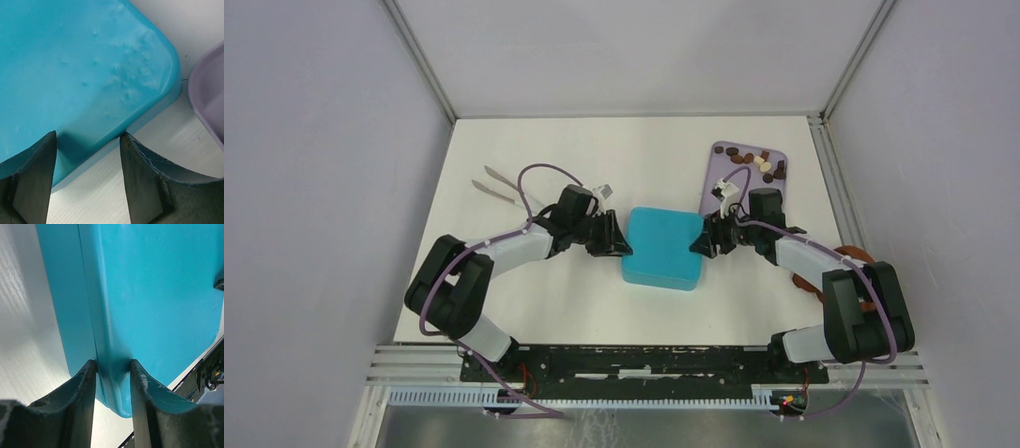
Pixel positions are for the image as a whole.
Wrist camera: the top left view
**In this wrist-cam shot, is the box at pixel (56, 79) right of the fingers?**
no

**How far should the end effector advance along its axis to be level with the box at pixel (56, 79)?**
Still 3.5cm.

